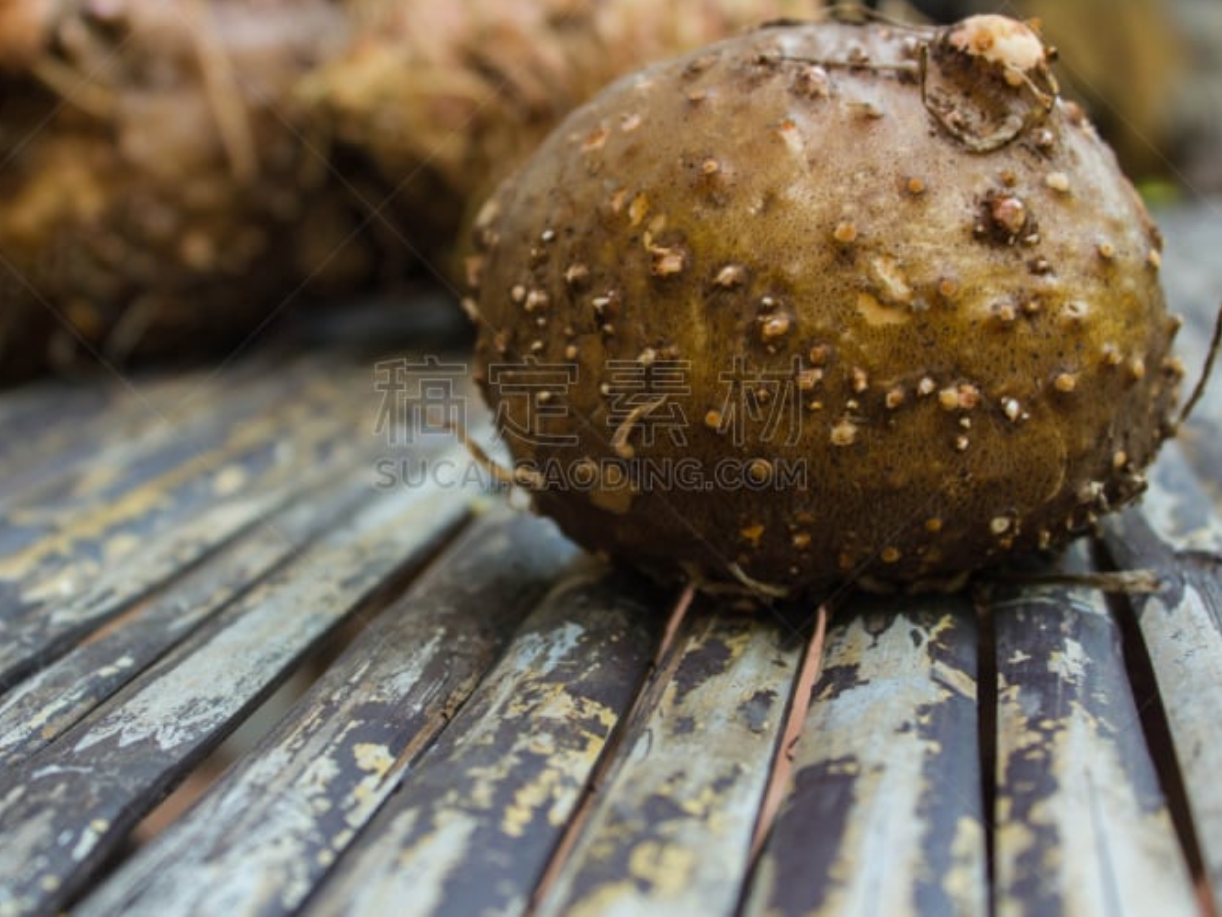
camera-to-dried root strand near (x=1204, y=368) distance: 0.34 metres
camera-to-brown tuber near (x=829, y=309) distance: 0.31 metres
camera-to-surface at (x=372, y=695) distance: 0.32 metres
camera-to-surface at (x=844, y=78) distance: 0.32 metres
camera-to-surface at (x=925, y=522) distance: 0.32 metres
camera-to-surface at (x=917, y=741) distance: 0.29 metres
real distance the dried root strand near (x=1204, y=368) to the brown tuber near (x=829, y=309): 0.07 metres
